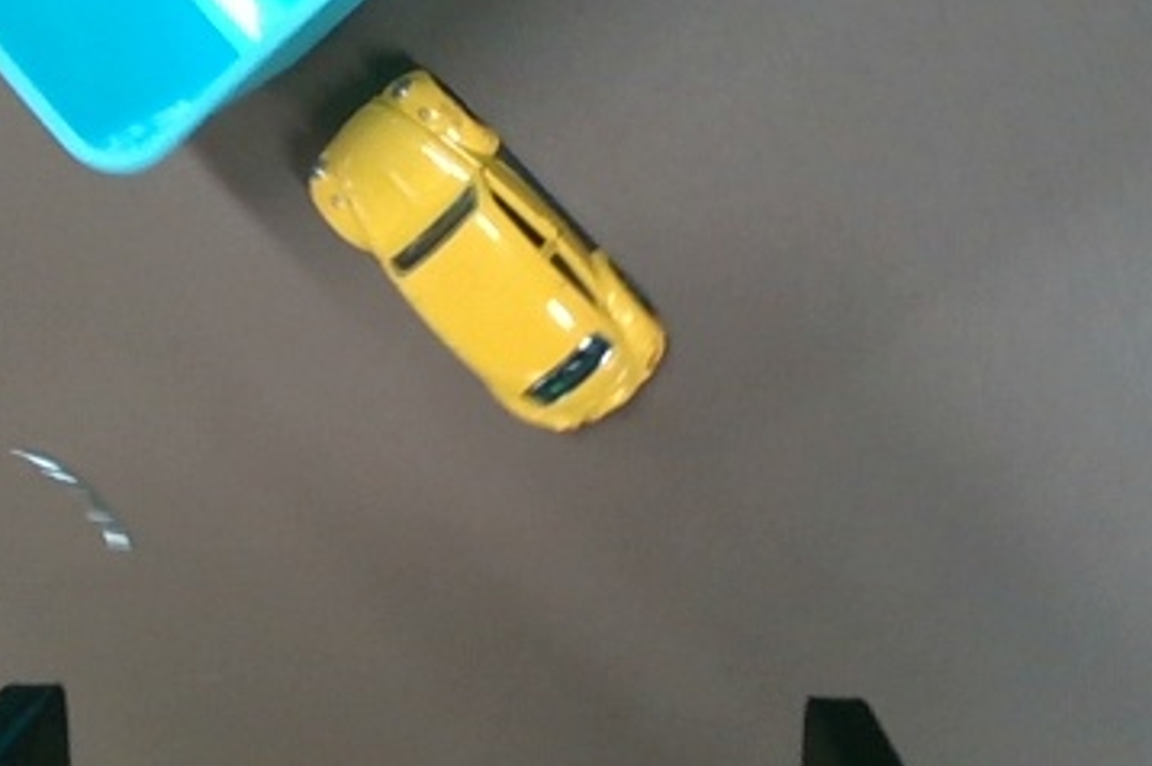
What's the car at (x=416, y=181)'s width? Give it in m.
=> 0.047 meters
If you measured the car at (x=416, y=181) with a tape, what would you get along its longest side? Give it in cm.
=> 10.4 centimeters
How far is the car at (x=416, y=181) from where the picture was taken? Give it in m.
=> 0.319 meters
